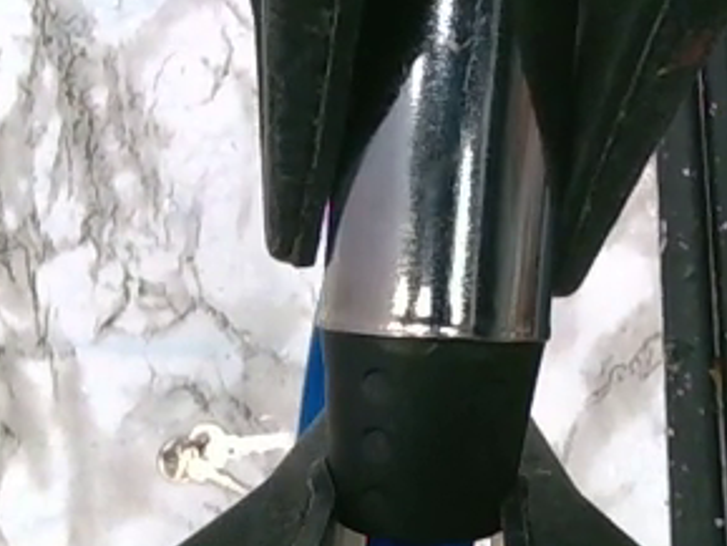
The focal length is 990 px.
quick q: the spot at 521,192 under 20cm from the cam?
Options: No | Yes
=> Yes
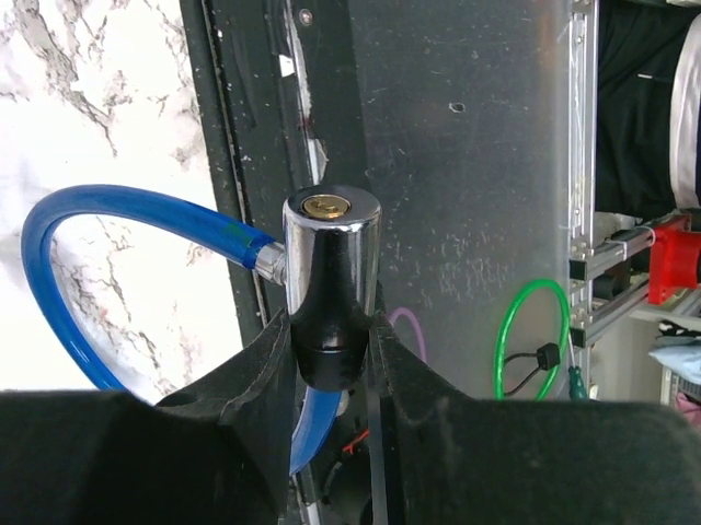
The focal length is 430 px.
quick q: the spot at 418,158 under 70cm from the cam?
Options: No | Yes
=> Yes
